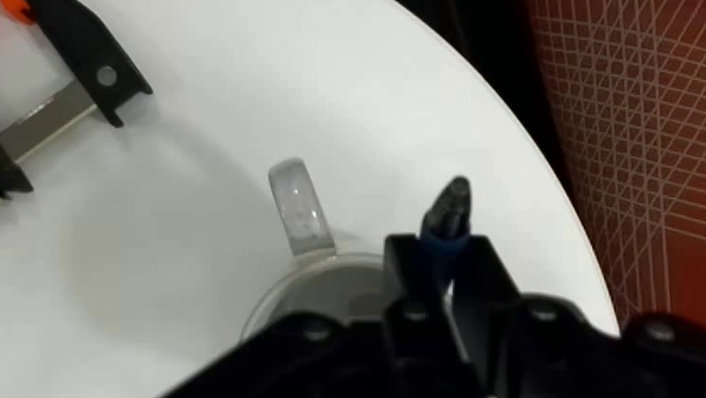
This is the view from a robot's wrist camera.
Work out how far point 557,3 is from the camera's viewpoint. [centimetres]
Point 557,3 sits about 71.4 cm away.

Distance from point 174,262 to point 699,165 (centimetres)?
Just about 54.2 cm.

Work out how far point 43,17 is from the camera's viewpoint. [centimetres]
It's roughly 34.6 cm from the lens.

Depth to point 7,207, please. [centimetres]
Roughly 36.1 cm.

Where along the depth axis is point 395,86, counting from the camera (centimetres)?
37.8 cm or so.

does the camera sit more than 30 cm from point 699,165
Yes

